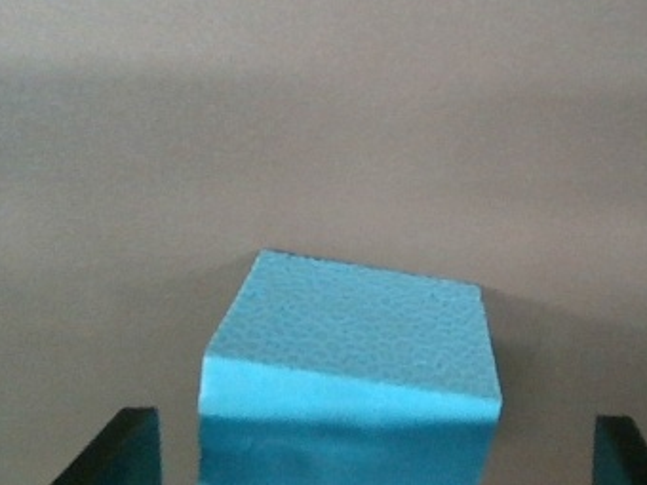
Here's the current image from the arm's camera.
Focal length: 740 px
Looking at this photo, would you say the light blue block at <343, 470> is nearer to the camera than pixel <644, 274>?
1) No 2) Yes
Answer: 2)
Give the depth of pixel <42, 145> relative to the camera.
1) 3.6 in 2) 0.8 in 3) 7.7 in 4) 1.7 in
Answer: 3)
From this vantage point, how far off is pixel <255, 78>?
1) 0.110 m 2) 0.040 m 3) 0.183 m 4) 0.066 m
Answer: 3)
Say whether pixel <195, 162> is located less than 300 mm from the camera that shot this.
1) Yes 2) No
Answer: 1)
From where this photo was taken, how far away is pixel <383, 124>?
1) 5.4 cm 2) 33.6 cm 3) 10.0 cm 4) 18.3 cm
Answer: 4)
